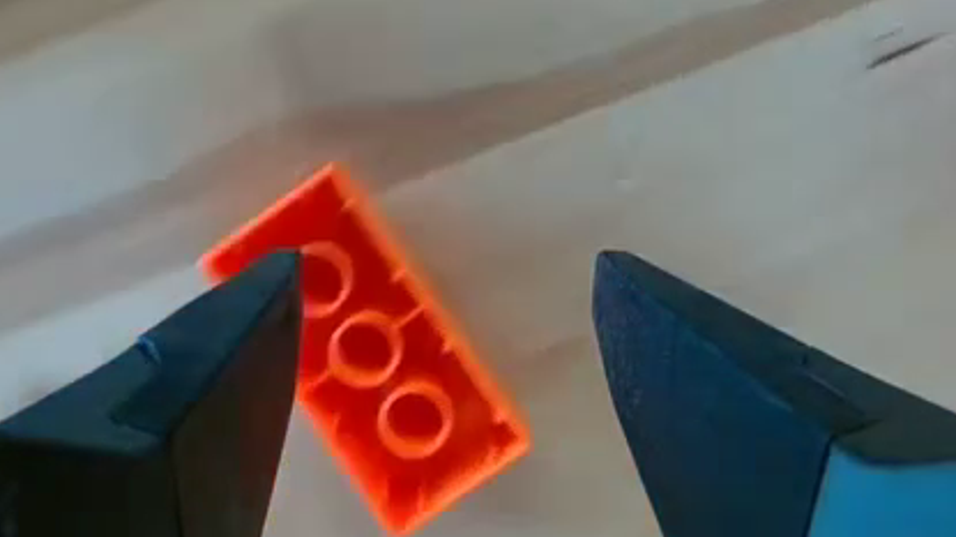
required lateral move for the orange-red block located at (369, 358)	Left.
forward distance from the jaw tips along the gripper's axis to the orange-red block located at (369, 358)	2 cm.
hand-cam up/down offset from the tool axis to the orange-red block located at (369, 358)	Down 3 cm.
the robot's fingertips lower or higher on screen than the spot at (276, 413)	Higher.
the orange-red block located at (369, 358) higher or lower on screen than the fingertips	Lower.
